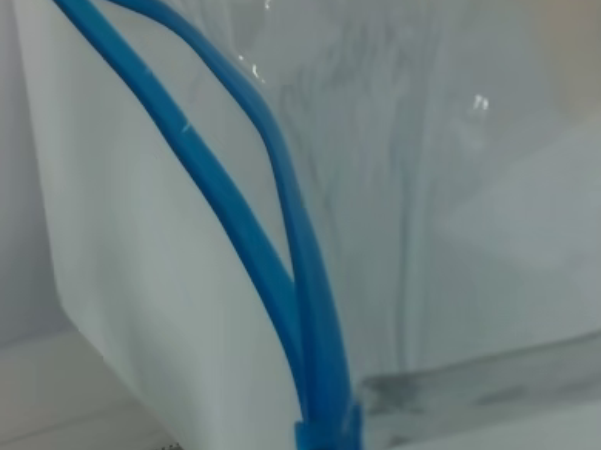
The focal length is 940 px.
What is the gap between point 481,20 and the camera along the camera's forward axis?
0.28 meters

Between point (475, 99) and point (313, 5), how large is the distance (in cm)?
9.7

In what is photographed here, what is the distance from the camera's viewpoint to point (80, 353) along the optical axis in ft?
4.09

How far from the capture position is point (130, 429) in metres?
1.36

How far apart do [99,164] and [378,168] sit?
0.31 m

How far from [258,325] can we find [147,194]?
13.3 centimetres

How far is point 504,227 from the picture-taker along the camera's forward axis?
0.952ft

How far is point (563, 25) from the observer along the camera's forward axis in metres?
0.26

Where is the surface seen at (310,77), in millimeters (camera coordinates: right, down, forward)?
(4, -58, 373)

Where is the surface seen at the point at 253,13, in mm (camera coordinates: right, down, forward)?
(-20, -89, 404)

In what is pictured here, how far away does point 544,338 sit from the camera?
284mm

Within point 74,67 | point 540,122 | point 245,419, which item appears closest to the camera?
point 540,122

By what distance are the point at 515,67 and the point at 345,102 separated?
3.64 inches

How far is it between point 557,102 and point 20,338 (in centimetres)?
71.7

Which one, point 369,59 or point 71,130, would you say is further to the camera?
point 71,130

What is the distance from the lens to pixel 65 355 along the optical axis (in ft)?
4.08

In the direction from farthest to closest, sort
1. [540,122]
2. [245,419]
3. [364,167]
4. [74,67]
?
1. [74,67]
2. [245,419]
3. [364,167]
4. [540,122]

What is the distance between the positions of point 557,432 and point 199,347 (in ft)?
0.88

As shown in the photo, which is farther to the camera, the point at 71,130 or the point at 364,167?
the point at 71,130

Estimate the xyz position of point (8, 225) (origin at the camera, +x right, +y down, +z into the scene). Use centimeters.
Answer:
(-25.6, 0.1, 83.0)

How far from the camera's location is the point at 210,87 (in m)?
0.45

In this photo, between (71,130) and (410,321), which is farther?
(71,130)

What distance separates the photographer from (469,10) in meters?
0.29
